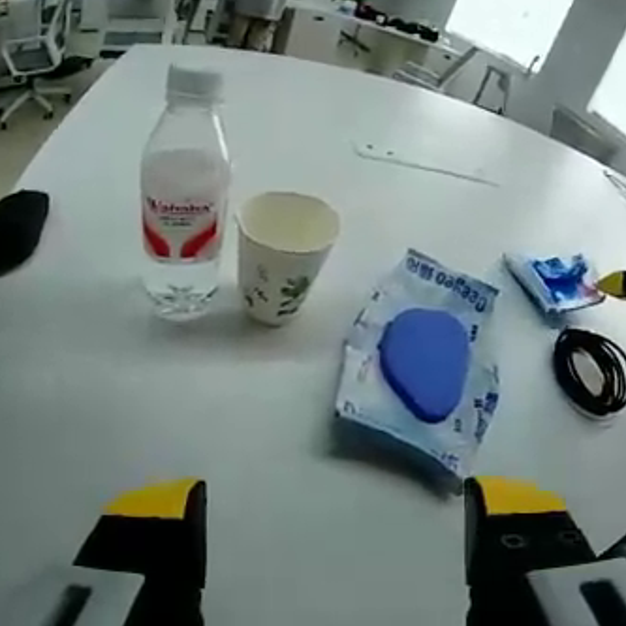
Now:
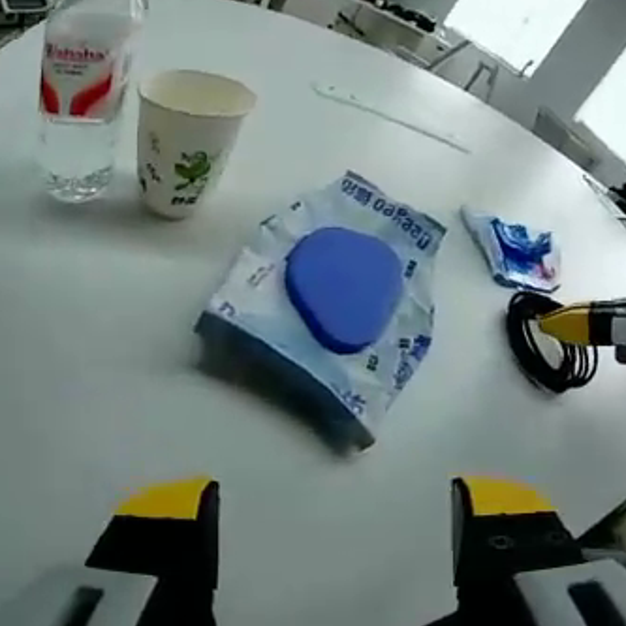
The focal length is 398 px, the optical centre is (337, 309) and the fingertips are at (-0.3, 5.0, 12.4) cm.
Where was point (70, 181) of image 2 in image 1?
[177, 301]
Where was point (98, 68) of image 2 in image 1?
[204, 219]
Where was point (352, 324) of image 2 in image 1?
[438, 395]
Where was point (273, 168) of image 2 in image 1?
[344, 254]
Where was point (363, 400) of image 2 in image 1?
[456, 458]
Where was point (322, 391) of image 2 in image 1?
[427, 458]
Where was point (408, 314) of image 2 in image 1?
[477, 376]
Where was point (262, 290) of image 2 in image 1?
[368, 382]
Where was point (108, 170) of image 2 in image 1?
[215, 291]
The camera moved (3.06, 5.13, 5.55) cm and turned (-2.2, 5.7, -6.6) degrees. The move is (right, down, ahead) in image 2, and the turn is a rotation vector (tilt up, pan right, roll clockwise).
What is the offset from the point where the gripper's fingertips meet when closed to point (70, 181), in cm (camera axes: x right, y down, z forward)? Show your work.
Match in image 1: (177, 301)
Lens distortion: too large to triangulate
Depth by eye ≈ 19.4 cm
Right of the camera ≈ -16.3 cm
Down from the camera ≈ -7.8 cm
From the fingertips = (right, down, depth) − fingertips = (-16.3, -7.8, 19.4) − (-0.3, 5.0, 12.4) = (-16.0, -12.8, 7.0) cm
Between the fingers? no
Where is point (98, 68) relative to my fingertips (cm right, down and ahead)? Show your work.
Match in image 1: (204, 219)
Lens distortion: too large to triangulate
Depth by eye ≈ 14.5 cm
Right of the camera ≈ -11.9 cm
Down from the camera ≈ -12.0 cm
From the fingertips = (right, down, depth) − fingertips = (-11.9, -12.0, 14.5) − (-0.3, 5.0, 12.4) = (-11.6, -17.0, 2.1) cm
Between the fingers? no
